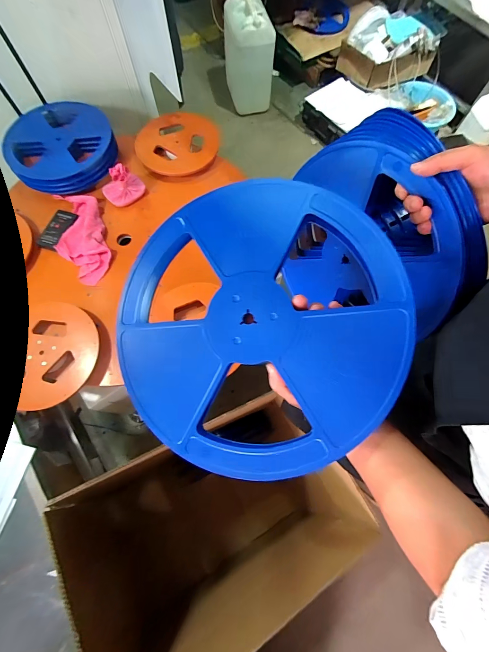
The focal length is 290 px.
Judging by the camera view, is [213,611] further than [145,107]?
No

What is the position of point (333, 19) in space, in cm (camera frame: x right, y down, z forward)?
(46.7, -161.4, 154.7)

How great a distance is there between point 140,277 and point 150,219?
60.1 cm

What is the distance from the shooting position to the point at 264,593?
2.069ft

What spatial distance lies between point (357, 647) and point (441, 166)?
4.621 feet

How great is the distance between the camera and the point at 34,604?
618 millimetres

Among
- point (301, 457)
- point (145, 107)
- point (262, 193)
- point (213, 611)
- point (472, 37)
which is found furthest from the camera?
point (472, 37)

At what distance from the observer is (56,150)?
88.5 cm

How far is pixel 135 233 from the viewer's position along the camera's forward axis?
0.88 m

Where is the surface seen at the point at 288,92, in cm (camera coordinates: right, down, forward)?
(26.2, -138.8, 174.5)

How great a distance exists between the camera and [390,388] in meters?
0.29

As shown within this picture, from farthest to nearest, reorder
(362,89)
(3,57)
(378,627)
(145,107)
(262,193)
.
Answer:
(362,89) → (145,107) → (378,627) → (3,57) → (262,193)

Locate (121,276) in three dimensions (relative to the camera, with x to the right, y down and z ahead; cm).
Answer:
(-34.6, -14.0, 82.6)

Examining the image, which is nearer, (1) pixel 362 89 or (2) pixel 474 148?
(2) pixel 474 148

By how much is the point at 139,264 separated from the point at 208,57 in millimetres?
2036

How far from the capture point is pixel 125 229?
886 millimetres

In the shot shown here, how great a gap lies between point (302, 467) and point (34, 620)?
0.76 m

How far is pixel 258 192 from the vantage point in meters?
0.34

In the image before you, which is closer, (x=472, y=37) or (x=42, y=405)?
(x=42, y=405)

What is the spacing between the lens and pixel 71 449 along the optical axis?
3.475ft

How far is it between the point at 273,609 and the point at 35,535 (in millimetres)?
548

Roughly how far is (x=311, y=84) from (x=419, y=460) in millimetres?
2102

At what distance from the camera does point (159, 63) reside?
100.7cm
